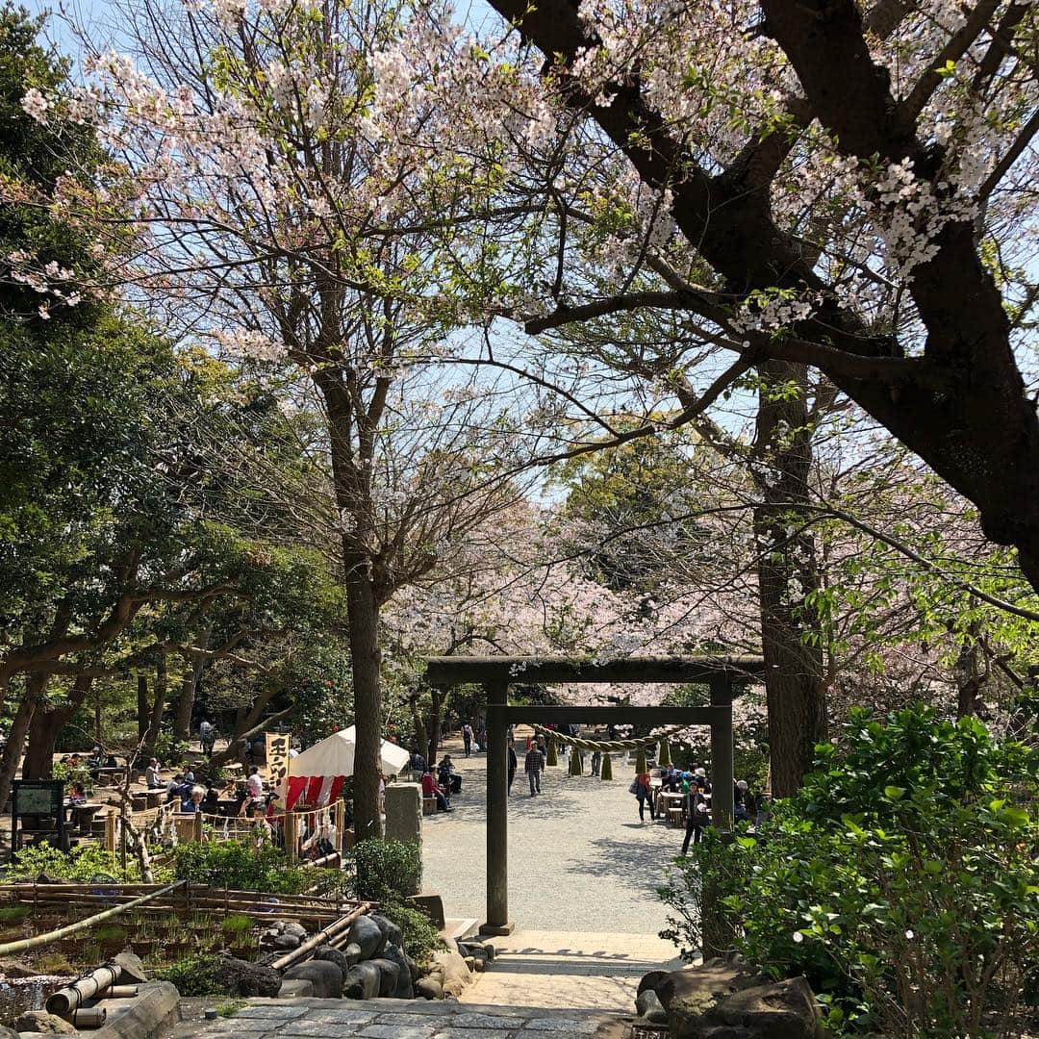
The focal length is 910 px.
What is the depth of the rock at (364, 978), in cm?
622.7
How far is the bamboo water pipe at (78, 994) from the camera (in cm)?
469.1
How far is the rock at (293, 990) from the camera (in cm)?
582.8
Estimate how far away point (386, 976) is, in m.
6.688
